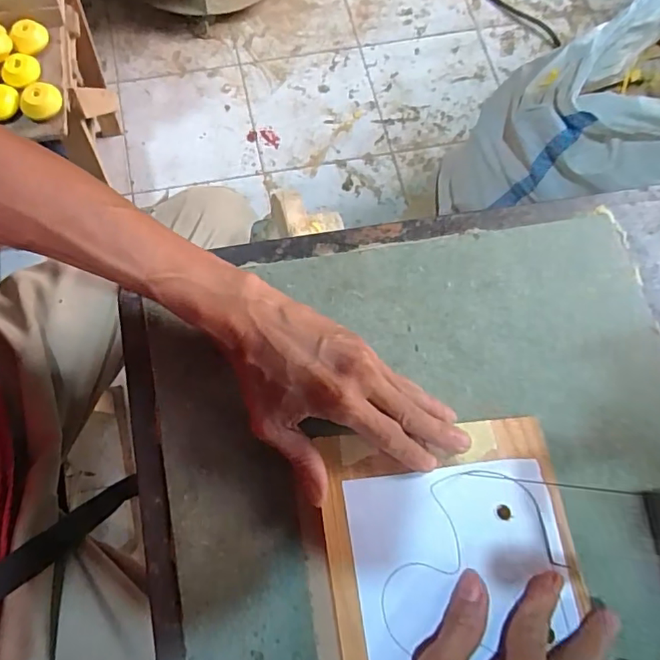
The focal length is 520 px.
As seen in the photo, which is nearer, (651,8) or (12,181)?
(12,181)

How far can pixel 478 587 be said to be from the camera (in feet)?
1.119

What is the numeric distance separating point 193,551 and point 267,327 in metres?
0.152

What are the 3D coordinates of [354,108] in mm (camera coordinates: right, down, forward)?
(46, -530, 1225)

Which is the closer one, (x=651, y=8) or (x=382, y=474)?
(x=382, y=474)

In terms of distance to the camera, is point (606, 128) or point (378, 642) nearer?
point (378, 642)

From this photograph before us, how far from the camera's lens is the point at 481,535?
0.362 meters

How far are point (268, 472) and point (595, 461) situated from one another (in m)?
0.223

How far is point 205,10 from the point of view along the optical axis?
1143 mm

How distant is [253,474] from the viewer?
35.5cm

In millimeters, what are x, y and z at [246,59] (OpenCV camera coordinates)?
(-211, -666, 1199)

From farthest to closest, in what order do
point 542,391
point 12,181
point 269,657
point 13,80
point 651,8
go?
1. point 651,8
2. point 13,80
3. point 542,391
4. point 269,657
5. point 12,181

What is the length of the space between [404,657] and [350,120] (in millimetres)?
1118

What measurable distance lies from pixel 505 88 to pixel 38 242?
0.894 meters

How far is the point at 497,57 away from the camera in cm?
133.9

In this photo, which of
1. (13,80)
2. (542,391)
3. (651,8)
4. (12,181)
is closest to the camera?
(12,181)

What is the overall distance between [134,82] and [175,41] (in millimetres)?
159

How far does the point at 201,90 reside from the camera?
116.4 centimetres

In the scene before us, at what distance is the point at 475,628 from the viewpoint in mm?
329

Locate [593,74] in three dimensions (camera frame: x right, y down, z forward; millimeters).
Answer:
(354, -365, 791)

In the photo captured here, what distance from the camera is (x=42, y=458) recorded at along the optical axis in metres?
0.409

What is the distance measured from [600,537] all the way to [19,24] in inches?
30.00

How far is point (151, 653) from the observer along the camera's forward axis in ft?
1.251
